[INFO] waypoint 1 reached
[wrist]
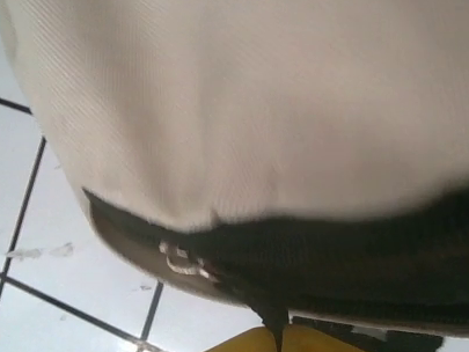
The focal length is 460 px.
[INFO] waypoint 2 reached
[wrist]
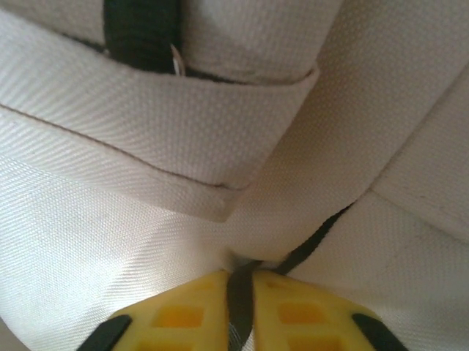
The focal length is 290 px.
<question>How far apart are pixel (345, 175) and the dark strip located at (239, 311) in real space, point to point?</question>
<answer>2.0 inches</answer>
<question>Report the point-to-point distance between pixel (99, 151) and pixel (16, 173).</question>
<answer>1.5 inches</answer>
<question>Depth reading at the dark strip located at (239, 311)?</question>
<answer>3.5 inches</answer>
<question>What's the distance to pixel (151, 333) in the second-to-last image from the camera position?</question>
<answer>9.7 inches</answer>
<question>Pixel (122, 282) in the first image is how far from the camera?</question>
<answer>10.0 inches</answer>
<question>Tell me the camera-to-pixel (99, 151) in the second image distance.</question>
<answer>2.5 inches</answer>
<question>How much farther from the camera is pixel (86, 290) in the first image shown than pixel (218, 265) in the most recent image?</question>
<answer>6.9 inches</answer>
